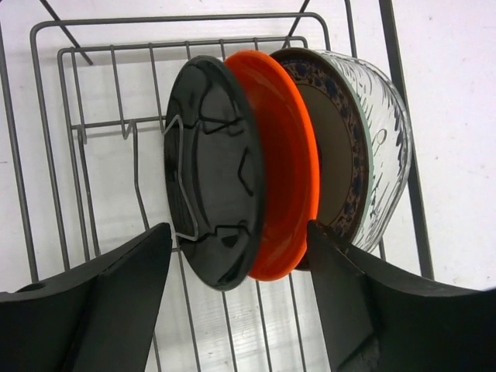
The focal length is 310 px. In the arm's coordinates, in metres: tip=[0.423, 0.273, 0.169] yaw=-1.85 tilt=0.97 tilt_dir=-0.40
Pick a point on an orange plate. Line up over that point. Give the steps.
Orange plate: pixel (274, 97)
Where the gripper would land: (235, 226)
Offset right in the picture ≈ 0.021 m
Offset up in the picture ≈ 0.071 m
Picture right, in the arm's axes = (cos(yaw), sin(yaw)) = (cos(-1.85), sin(-1.85)) = (-0.276, -0.961)
Picture up, in the arm's axes = (-sin(yaw), cos(yaw)) = (0.961, -0.276)
Move = offset right × picture right + offset up × picture up = 0.021 × (-0.276, -0.961) + 0.071 × (0.961, -0.276) = (0.062, -0.040) m
Target = tip + move = (0.423, 0.273) + (0.062, -0.040) = (0.485, 0.233) m
Length of the move = √(0.062² + (-0.040)²) = 0.074 m
Lined up before the move (within 0.02 m)? 0.074 ≥ 0.02, so no
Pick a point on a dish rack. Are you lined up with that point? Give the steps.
Dish rack: pixel (240, 336)
Where the gripper would land: (235, 226)
Offset right in the picture ≈ 0.021 m
Offset up in the picture ≈ -0.106 m
Picture right, in the arm's axes = (cos(yaw), sin(yaw)) = (cos(-1.85), sin(-1.85)) = (-0.276, -0.961)
Picture up, in the arm's axes = (-sin(yaw), cos(yaw)) = (0.961, -0.276)
Move = offset right × picture right + offset up × picture up = 0.021 × (-0.276, -0.961) + (-0.106) × (0.961, -0.276) = (-0.108, 0.009) m
Target = tip + move = (0.423, 0.273) + (-0.108, 0.009) = (0.315, 0.282) m
Length of the move = √((-0.108)² + 0.009²) = 0.108 m
Lined up (within 0.02 m)? 0.108 ≥ 0.02, so no
